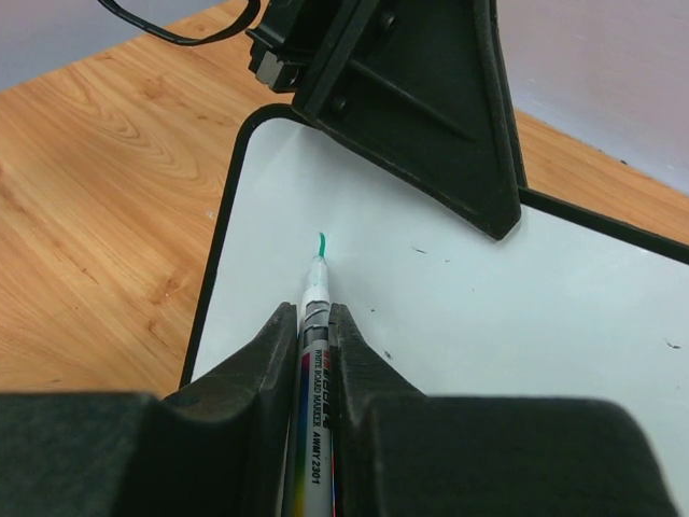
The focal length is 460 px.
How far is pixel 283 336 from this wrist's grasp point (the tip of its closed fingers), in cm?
3.6

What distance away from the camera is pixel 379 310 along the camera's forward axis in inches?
7.39

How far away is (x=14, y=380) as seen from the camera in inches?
11.63

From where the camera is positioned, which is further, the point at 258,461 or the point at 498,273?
the point at 498,273

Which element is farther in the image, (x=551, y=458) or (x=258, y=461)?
(x=258, y=461)

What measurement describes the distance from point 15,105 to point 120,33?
180 millimetres

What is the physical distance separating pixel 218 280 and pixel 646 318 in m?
0.166

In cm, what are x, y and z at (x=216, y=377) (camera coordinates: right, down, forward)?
(-2.4, 2.3, 8.8)

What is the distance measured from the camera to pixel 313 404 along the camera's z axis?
106 millimetres

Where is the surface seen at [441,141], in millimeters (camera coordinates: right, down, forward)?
(32, -38, 152)

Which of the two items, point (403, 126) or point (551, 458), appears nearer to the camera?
point (551, 458)

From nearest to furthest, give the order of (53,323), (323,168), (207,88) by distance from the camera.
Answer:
(323,168) < (53,323) < (207,88)

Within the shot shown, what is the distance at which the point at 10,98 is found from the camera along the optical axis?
46.3 cm

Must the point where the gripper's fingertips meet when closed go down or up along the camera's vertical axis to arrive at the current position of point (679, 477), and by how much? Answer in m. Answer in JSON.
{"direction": "down", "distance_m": 0.059}

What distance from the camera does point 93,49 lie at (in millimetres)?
558

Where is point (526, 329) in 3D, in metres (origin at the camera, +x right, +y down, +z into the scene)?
(0.067, 0.026, 0.171)

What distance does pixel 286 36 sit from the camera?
0.440ft

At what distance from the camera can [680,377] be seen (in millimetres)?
158

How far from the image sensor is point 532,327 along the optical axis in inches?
6.70

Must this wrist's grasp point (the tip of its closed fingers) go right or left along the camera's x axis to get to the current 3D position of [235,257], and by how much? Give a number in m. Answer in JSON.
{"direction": "left", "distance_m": 0.038}

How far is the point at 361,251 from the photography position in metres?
0.184

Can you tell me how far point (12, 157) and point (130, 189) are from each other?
0.393ft

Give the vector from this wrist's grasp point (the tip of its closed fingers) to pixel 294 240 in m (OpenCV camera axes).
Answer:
(-0.011, -0.026, 0.042)

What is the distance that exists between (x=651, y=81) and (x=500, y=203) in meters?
0.413

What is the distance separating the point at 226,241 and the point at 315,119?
75 mm

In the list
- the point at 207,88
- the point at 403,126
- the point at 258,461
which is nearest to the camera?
the point at 258,461

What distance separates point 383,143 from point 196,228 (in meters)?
0.268
